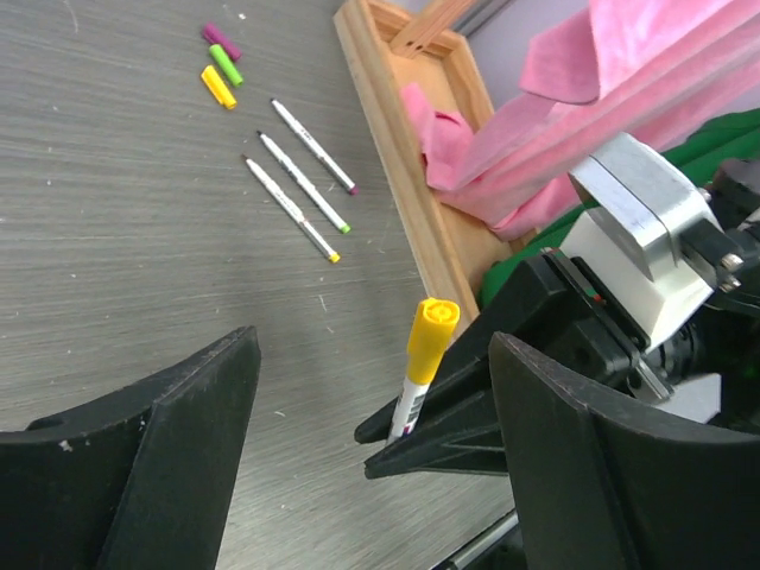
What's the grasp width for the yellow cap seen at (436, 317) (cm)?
About 1.3 cm.
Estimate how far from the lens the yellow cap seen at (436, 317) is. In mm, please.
About 147 mm.
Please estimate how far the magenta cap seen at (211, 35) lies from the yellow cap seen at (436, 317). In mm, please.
About 442 mm.
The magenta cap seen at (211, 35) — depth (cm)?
About 45.5 cm.
